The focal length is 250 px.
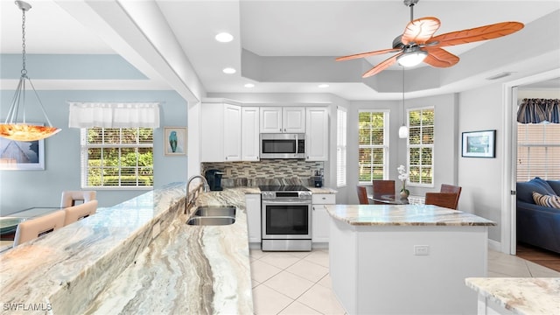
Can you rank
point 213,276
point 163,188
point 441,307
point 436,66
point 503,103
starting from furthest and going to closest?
point 503,103, point 163,188, point 436,66, point 441,307, point 213,276

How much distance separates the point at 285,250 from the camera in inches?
147

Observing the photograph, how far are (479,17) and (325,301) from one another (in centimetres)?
332

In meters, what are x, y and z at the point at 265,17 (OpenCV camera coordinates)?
(-0.15, -1.46, 2.63)

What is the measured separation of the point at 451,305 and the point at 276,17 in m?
3.08

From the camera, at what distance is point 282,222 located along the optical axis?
374cm

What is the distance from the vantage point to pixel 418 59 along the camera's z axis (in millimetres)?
2125

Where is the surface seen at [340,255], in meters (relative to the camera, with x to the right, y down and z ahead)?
(0.56, 0.90, 2.31)

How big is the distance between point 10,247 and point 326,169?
3.96 metres

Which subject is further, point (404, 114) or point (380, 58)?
point (404, 114)

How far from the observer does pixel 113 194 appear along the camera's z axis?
171 inches

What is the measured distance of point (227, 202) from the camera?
2.96m

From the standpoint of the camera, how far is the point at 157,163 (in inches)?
172

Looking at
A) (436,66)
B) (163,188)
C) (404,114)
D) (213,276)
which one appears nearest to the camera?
(213,276)

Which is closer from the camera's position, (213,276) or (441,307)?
(213,276)

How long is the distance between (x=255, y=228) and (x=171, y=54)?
8.48ft

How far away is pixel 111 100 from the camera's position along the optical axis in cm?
427

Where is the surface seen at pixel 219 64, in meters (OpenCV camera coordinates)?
(-0.73, -1.12, 3.04)

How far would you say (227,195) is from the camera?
3471 mm

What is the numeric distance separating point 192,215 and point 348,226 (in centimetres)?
148

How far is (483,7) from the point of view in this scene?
2.47 metres

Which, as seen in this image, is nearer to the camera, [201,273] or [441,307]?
[201,273]

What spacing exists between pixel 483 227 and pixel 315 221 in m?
2.12
